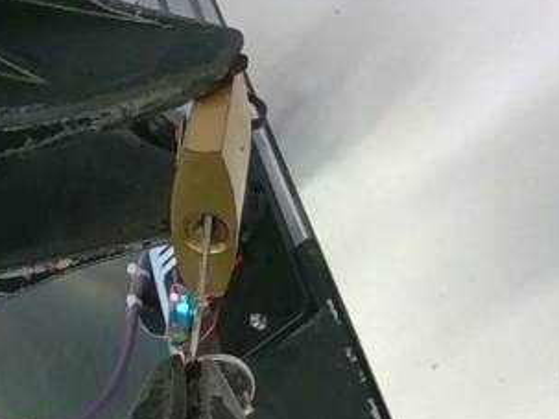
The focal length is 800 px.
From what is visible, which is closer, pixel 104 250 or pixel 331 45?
pixel 104 250

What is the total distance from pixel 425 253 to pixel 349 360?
2.83 inches

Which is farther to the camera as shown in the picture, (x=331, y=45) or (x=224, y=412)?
(x=331, y=45)

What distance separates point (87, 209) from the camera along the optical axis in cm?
16.8

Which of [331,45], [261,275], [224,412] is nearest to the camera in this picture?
[224,412]

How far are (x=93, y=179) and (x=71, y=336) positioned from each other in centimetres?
48.9

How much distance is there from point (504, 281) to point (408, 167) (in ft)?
0.322

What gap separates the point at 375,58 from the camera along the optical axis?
0.530m

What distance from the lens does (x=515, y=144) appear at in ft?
1.430

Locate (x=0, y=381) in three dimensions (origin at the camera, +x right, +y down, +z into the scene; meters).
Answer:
(-0.246, 0.151, 0.672)

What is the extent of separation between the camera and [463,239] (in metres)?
0.432

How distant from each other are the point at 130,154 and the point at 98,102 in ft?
0.072

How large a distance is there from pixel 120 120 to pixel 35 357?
1.802 feet

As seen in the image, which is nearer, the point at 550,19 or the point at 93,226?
the point at 93,226

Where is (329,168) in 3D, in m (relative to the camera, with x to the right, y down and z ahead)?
(0.030, -0.025, 0.518)

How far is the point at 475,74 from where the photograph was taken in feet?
1.546

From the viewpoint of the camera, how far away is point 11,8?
0.167 metres

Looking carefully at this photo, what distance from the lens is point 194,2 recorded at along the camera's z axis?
69.5 cm

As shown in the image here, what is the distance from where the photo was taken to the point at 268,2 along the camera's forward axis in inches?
24.69

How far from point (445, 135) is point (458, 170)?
26 millimetres

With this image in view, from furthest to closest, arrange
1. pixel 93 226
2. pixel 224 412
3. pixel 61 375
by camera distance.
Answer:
pixel 61 375
pixel 93 226
pixel 224 412

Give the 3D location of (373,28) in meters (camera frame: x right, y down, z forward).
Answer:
(0.059, -0.116, 0.541)

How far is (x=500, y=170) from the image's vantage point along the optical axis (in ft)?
1.427
